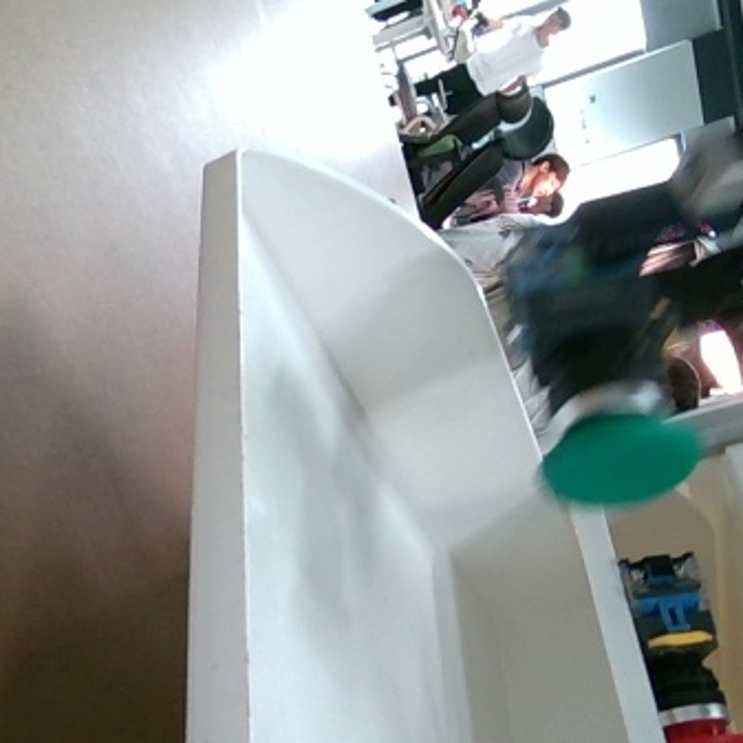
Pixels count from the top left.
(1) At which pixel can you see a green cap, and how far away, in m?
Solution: x=625, y=453, 0.26 metres
